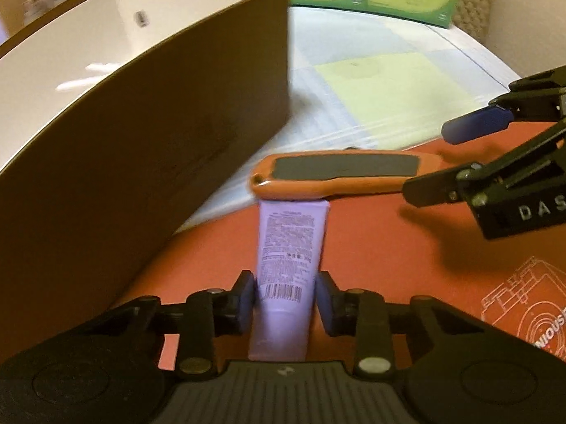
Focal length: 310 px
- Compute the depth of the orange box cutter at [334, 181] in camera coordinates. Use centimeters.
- 19.5 cm
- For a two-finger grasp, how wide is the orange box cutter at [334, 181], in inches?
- 1.3 in
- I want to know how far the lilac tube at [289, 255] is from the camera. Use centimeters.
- 15.7 cm
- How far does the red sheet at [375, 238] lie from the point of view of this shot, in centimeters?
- 19.2 cm
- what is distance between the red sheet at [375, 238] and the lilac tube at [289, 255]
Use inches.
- 2.6 in
